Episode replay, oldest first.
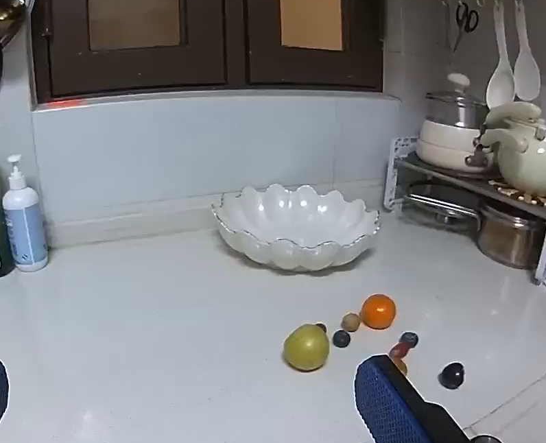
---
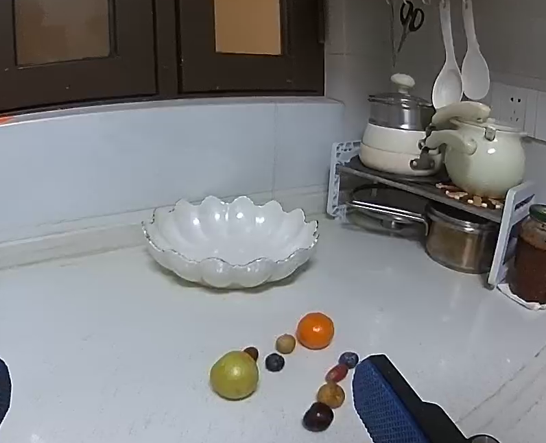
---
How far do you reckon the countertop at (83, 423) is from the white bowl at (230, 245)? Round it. Approx. 45 centimetres.
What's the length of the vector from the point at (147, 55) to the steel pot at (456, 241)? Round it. Approx. 65 centimetres.
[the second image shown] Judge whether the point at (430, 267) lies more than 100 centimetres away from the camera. No.
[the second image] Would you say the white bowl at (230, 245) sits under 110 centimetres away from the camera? Yes.
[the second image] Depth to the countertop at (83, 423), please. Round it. Approx. 34 centimetres.
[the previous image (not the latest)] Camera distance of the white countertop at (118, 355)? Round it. Approx. 43 centimetres.
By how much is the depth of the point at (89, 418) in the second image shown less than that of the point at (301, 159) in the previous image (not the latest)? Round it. 51 centimetres.
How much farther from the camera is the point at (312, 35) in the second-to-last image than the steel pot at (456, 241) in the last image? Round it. 17 centimetres.
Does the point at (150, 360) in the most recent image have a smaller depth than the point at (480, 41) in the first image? Yes.
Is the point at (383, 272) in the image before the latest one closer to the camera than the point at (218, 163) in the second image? Yes.
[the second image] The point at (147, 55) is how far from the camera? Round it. Approx. 72 centimetres.
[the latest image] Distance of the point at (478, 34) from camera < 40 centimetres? No.
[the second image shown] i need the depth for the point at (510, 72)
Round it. Approx. 70 centimetres.
